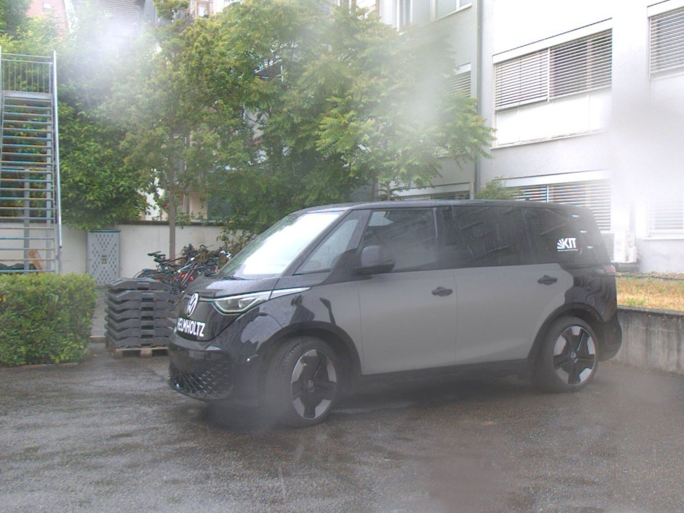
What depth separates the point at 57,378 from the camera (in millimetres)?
10349

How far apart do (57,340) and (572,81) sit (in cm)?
1298

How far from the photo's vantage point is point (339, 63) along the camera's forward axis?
20228 mm

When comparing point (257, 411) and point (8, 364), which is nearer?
point (257, 411)

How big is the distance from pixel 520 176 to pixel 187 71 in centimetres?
832

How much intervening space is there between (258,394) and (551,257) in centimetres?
336

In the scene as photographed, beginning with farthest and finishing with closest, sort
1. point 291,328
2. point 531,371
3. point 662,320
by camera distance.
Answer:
point 662,320 → point 531,371 → point 291,328

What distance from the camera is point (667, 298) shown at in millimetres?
10716

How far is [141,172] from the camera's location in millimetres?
20256

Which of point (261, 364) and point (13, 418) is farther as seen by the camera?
point (13, 418)

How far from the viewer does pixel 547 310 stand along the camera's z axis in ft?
26.9

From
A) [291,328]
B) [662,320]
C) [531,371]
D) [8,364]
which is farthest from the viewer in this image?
[8,364]

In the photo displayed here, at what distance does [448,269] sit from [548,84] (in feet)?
42.9

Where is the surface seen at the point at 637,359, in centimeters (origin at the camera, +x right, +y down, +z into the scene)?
(351, 117, 977)

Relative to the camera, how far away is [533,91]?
1995 cm

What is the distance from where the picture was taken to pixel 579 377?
8460 millimetres

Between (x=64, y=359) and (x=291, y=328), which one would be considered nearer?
(x=291, y=328)

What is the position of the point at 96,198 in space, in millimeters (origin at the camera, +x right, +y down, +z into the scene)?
(-6437, -1462, 22300)

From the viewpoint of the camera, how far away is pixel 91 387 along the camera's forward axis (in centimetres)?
1066

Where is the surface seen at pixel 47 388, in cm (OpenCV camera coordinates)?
(-357, 153, 1034)

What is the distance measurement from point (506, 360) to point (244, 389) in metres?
2.56

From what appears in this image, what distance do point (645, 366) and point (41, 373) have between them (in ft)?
23.4

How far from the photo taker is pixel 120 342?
10.9 meters
